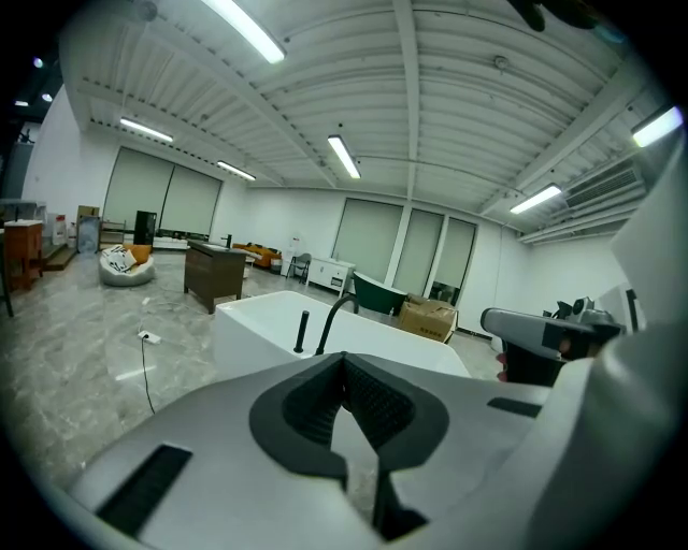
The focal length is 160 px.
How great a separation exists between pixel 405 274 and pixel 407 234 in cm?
98.1

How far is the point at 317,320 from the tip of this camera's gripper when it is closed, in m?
1.311

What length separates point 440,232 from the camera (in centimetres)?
351.4

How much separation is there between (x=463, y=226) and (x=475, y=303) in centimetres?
188.2

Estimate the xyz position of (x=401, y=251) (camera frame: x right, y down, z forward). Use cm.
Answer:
(143.5, -56.7, 379.6)

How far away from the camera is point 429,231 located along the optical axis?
3.599 metres

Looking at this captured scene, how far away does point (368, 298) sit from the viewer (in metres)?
3.467

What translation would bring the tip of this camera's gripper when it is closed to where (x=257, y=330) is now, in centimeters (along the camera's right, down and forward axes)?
(-42.5, 21.8, 61.3)

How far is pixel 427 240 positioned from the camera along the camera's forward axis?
142.87 inches

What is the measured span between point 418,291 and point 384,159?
301.9 centimetres

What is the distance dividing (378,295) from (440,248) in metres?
1.883

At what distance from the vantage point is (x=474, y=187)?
2337 mm

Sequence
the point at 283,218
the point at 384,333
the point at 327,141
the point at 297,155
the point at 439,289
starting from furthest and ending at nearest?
the point at 283,218, the point at 439,289, the point at 297,155, the point at 327,141, the point at 384,333

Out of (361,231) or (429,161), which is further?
(361,231)

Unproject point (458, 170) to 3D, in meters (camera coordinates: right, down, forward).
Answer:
(1.795, -1.629, 1.938)

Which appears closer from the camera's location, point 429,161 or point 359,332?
point 359,332

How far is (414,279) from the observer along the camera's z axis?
378.2 cm

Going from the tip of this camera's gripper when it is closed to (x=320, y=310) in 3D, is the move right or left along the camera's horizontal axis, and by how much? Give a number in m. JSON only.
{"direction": "left", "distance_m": 0.192}

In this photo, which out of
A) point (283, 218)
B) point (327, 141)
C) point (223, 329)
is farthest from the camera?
point (283, 218)

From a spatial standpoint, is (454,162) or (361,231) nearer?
(454,162)

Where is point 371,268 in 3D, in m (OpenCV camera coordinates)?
(0.738, -0.182, 4.094)

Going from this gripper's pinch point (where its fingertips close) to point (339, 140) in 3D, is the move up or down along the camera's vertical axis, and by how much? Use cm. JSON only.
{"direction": "up", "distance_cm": 193.3}

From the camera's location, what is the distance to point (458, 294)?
11.279ft

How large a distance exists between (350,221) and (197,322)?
3.896 meters

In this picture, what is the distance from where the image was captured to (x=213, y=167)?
3571 mm

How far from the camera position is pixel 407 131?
169.9 centimetres

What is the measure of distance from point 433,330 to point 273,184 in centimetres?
574.2
